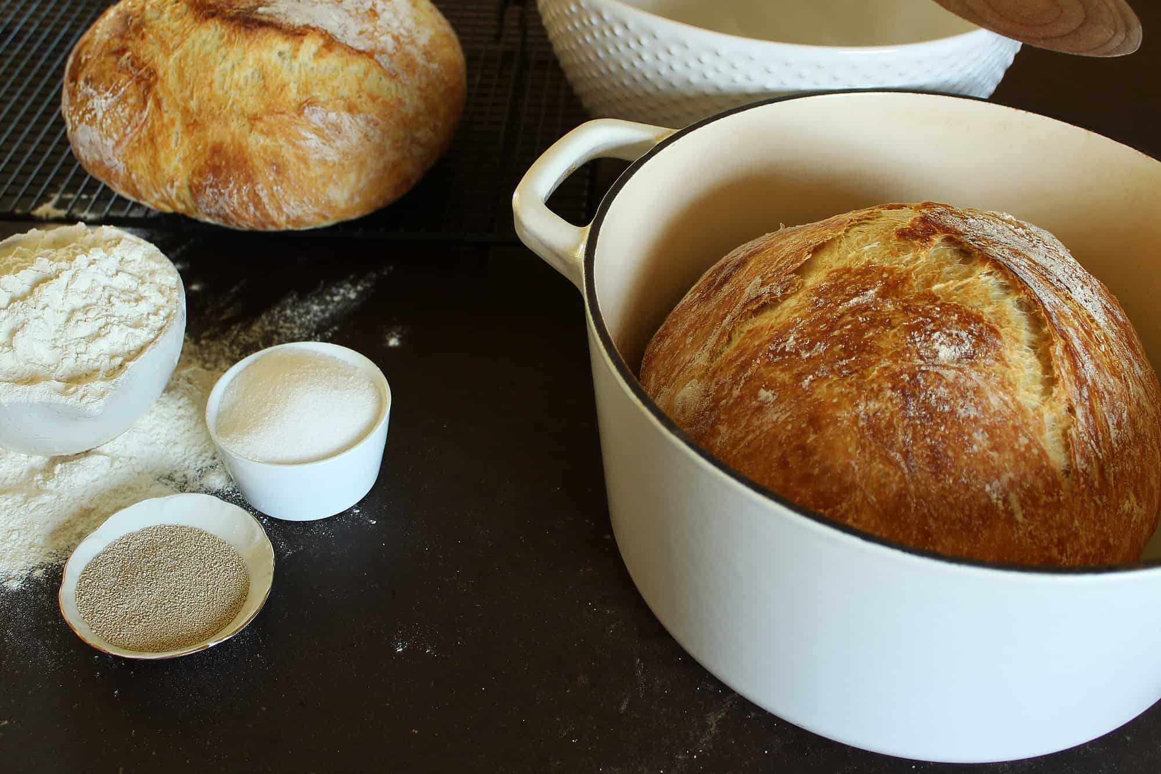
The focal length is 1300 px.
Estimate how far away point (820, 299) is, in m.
0.494
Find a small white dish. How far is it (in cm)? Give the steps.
Position in the image: (181, 515)
Edges: (60, 587), (267, 538)
Size in pixels = √((267 - 60)² + (587 - 538)²) = 213 px
True size ≈ 8.9 cm
Distance from the camera = focal length · true size / size in pixels = 1300 · 8.9 / 213 = 54.3 cm
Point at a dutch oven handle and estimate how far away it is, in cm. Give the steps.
Position in the image: (557, 170)
Edges: (530, 249), (617, 120)
Size in pixels = √((617 - 530)² + (249 - 120)²) = 156 px
True size ≈ 6.2 cm
Distance from the camera = focal length · true size / size in pixels = 1300 · 6.2 / 156 = 51.7 cm
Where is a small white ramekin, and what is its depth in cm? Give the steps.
Position in the image: (307, 477)
Edges: (242, 493), (389, 402)
Size in pixels = √((389 - 242)² + (493 - 402)²) = 173 px
True size ≈ 7.3 cm
Distance from the camera = focal length · true size / size in pixels = 1300 · 7.3 / 173 = 54.9 cm
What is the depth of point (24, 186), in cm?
71.0
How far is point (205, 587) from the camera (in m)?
0.530
